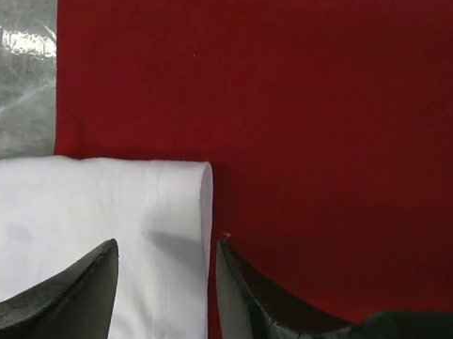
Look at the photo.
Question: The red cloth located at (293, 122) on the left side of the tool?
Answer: nope

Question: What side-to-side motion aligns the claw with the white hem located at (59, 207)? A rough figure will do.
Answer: 54 mm to the left

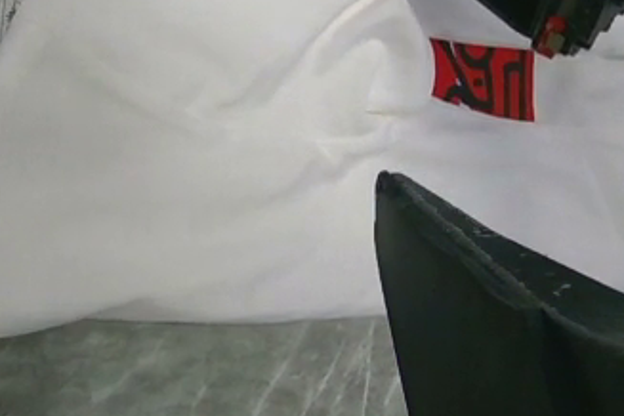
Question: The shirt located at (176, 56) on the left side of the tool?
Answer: yep

